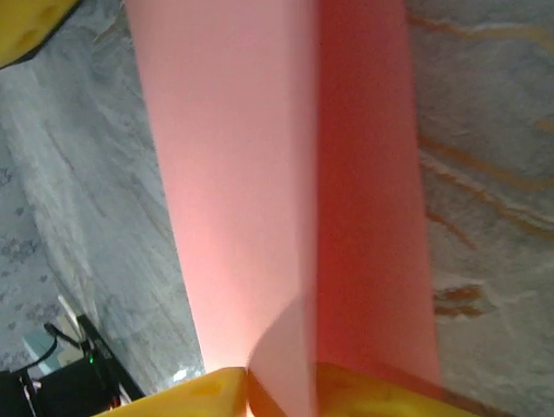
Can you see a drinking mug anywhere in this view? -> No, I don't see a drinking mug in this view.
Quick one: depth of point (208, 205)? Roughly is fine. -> roughly 13 centimeters
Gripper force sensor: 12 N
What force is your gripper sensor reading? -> 12 N
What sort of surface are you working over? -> I'm working over a grey, marble-patterned surface with some brownish veins.
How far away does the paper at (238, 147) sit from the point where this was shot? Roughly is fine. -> roughly 11 centimeters
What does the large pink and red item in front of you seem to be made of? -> Paper or thin card
